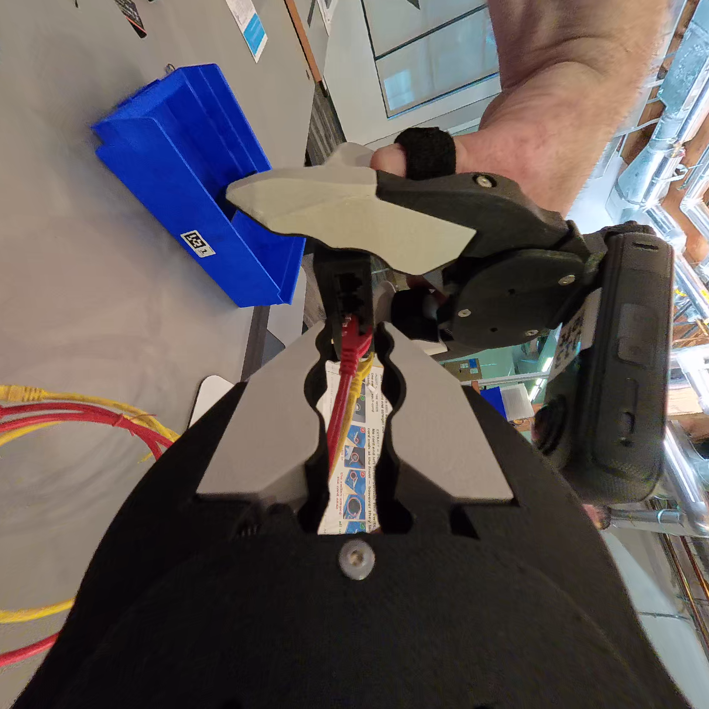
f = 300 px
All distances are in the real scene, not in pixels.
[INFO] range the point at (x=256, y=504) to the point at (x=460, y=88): 5.861 m
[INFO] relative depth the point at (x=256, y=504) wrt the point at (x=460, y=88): -4.174 m
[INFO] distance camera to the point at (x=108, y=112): 0.363 m
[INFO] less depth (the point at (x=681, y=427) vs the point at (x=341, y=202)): the point at (x=341, y=202)
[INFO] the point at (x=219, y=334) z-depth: 0.483 m
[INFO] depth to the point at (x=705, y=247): 2.420 m
